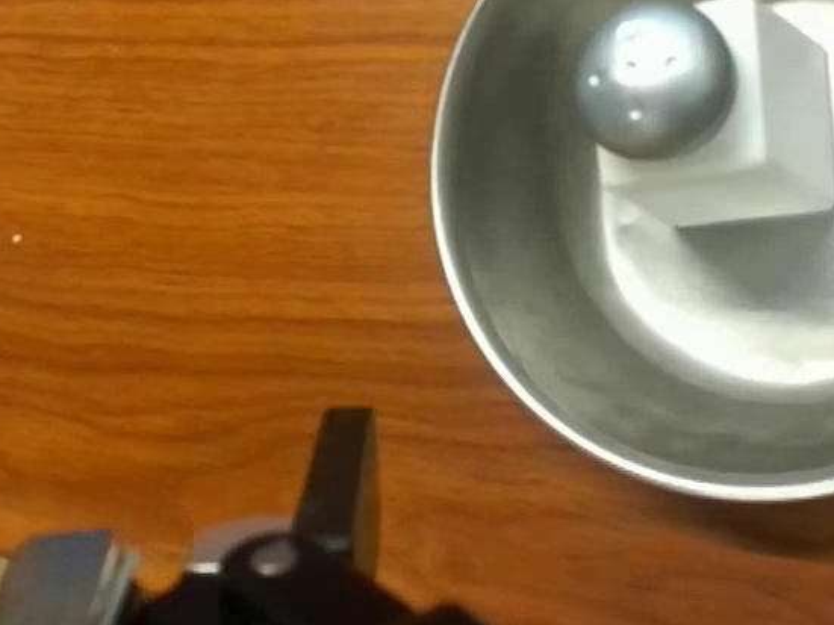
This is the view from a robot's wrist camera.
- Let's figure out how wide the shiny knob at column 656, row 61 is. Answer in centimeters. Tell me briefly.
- About 2.5 cm, judging by the image.
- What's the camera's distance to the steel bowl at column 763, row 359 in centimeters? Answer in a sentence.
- I'd say 24.0 cm.
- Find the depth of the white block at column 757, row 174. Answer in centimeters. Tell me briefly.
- Roughly 19.1 cm.
